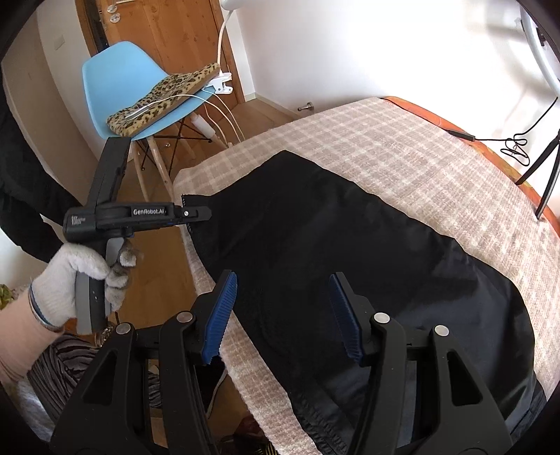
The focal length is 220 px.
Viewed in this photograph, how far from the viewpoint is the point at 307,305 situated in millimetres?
196

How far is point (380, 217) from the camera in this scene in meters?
0.24

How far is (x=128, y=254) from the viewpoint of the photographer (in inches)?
6.95

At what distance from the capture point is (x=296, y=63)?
0.84 meters

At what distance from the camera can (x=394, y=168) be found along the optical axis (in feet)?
0.98

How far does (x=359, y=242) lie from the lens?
0.23 meters

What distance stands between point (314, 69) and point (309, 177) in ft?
2.52

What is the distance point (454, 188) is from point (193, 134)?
1.08m

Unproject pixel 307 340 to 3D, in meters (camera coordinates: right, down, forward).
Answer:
(0.024, 0.108, 0.174)

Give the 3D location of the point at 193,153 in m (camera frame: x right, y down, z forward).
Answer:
(-0.477, -0.373, 1.070)

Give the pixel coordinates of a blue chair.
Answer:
(116, 81)

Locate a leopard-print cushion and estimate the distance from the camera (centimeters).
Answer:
[161,102], 46.6 centimeters

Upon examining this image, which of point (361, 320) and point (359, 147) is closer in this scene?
point (361, 320)

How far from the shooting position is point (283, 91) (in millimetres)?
1125

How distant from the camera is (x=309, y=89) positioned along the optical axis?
896mm

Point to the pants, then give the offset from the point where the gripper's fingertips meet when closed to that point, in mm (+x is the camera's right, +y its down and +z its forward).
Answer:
[315, 245], offset (36, -10, 104)

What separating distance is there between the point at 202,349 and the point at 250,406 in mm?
157

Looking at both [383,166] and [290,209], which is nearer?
[290,209]

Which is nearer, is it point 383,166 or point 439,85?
point 383,166

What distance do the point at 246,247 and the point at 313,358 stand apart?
0.469 ft
